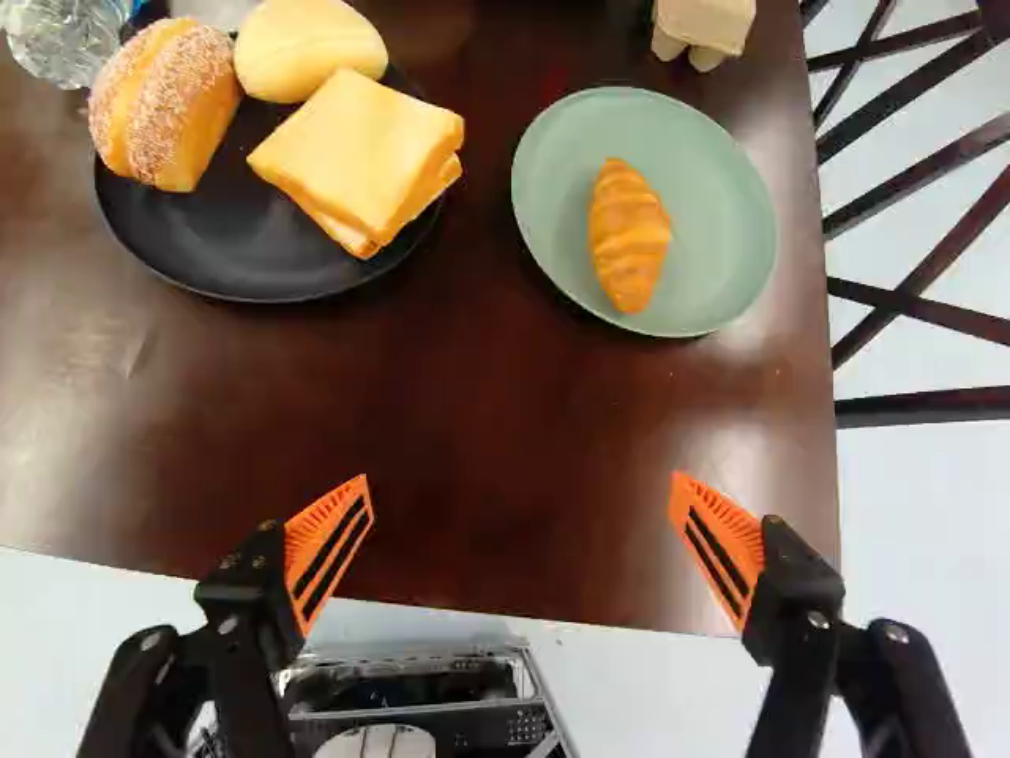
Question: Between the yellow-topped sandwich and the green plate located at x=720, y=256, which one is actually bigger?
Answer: the green plate

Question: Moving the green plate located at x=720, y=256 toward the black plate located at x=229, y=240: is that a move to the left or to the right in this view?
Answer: left

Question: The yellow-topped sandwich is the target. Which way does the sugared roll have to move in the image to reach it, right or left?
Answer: right

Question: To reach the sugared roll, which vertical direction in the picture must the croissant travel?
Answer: up

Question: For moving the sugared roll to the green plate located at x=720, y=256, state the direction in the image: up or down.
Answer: down

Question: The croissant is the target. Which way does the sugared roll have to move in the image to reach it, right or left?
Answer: right

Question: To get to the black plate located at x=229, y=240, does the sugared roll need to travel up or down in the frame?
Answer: down

